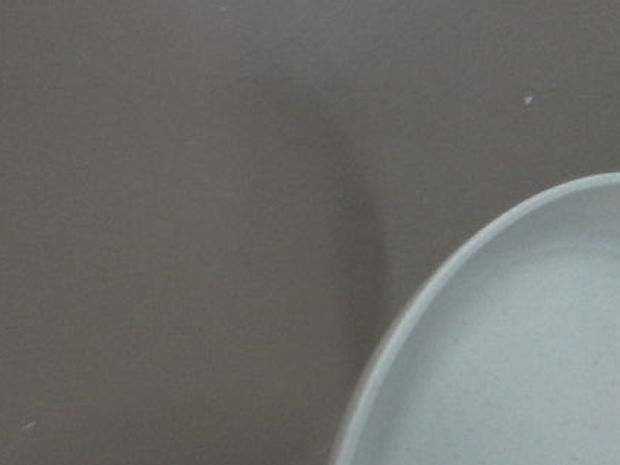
[request] Work out whether the spot at pixel column 426, row 87 or the spot at pixel column 78, row 263 is the more distant one.
[reply] spot at pixel column 426, row 87
[request] How much more distant than the spot at pixel column 81, row 459 is the spot at pixel column 515, row 198? Report lengths in mm.
[reply] 86
[request] is the camera less than 100 mm away from the spot at pixel column 272, row 234
Write 1 for yes and 0 for no.
[reply] 0
[request] Find the distance between the spot at pixel column 451, row 315 and the camera. Report lengths in mm.
[reply] 196
[request] In this image, is the spot at pixel column 303, row 141 over 500 mm away from the camera? Write 1 for yes and 0 for no.
[reply] 0
[request] Estimate the real-world distance between the spot at pixel column 81, row 459 and the spot at pixel column 78, row 263. Report lengths in mm.
[reply] 69
